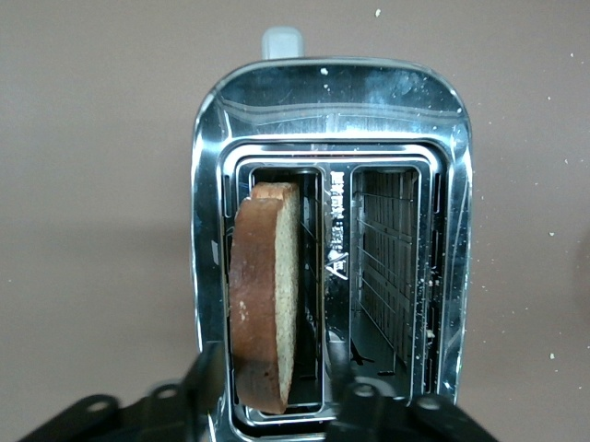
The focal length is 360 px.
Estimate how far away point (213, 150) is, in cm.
17.8
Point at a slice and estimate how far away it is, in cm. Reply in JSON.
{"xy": [265, 253], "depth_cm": 14.2}
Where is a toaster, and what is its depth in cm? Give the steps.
Position in the image: (370, 133)
Edge pixels: (193, 249), (469, 249)
Span in pixels = 469 - 193 = 276 px
Physical span: about 15.1 cm
Depth = focal length * physical span / span in pixels = 360 * 15.1 / 276 = 19.7 cm
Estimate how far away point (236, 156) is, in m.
0.18
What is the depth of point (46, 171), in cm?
34.6
